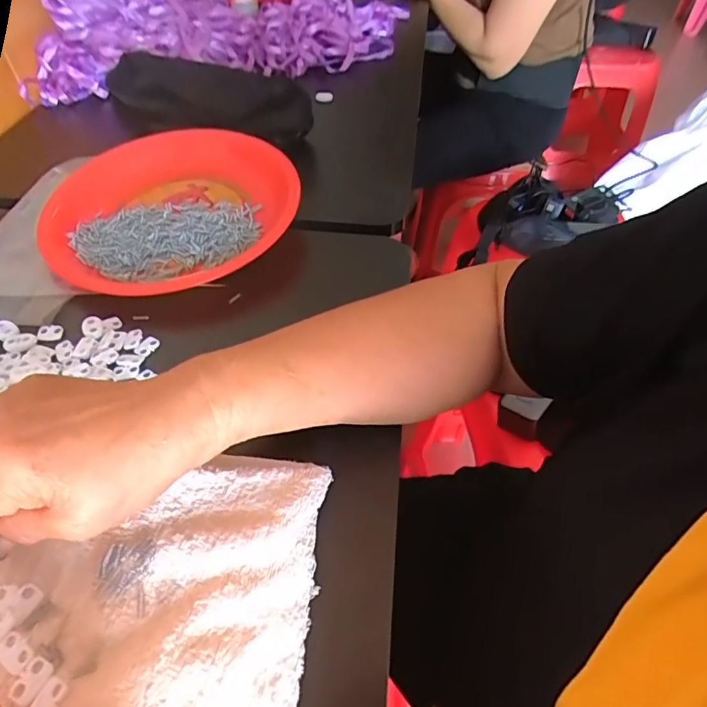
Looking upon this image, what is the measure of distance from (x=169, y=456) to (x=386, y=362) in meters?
0.128

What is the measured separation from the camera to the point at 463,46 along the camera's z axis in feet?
2.961

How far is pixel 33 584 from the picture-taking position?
250 mm

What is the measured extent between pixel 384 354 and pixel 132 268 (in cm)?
25.8

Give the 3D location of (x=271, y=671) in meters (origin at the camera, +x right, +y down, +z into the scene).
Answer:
(-0.038, 0.145, 0.226)

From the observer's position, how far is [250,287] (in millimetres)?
496

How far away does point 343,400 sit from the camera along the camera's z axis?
0.929 feet

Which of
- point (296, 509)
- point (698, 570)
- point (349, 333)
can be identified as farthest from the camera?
point (349, 333)

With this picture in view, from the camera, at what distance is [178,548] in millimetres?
260

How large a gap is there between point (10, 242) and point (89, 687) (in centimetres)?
38.2

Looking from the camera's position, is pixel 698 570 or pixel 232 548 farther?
pixel 232 548

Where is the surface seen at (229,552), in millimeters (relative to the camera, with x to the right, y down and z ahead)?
(-64, 102, 255)

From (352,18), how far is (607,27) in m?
1.261

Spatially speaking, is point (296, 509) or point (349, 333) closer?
point (296, 509)

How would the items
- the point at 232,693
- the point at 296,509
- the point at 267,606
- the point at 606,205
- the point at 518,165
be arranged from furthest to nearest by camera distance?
the point at 518,165, the point at 606,205, the point at 296,509, the point at 267,606, the point at 232,693

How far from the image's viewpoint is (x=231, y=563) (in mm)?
252

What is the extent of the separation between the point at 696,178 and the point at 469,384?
52.79 inches

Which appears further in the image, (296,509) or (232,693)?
(296,509)

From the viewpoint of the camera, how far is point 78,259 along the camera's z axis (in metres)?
0.430

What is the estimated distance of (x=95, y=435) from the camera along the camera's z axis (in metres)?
0.214

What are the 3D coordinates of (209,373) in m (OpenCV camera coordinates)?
(-0.074, 0.010, 0.253)

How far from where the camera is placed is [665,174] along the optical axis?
125.8 cm

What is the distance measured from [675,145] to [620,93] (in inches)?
22.65
